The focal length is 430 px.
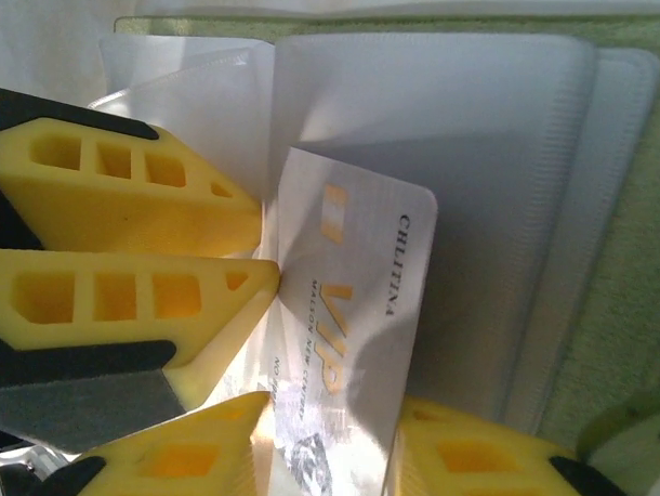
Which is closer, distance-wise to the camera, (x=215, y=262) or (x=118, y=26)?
(x=215, y=262)

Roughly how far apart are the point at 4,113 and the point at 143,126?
0.097 ft

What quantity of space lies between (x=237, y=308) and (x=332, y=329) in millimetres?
22

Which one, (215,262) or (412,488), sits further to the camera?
(215,262)

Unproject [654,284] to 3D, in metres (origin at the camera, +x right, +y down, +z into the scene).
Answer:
(0.054, 0.006, 0.071)

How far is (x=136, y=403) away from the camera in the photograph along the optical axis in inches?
3.41

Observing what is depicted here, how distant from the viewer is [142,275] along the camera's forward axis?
8.7 cm

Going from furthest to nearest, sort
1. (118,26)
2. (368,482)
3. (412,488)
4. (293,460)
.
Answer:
(118,26) > (293,460) > (368,482) > (412,488)

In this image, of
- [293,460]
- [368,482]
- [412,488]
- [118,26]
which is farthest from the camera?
[118,26]

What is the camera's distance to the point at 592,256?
2.87 inches

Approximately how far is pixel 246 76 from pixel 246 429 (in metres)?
0.088

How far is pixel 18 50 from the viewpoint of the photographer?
195 mm

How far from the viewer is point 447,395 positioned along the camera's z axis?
9.6 cm

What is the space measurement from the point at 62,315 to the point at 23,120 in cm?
4.6

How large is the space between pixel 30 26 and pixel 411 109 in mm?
191

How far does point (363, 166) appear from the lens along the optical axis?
92 millimetres

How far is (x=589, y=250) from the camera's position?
73mm

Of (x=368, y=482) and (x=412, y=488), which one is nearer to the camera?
(x=412, y=488)

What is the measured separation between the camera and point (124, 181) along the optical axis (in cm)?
9.8

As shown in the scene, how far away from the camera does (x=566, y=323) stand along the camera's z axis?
0.078 m

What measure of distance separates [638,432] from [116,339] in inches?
3.82

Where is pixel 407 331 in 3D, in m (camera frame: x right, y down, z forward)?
(0.013, 0.014, 0.073)

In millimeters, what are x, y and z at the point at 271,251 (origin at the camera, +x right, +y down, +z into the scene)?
(-16, 1, 116)
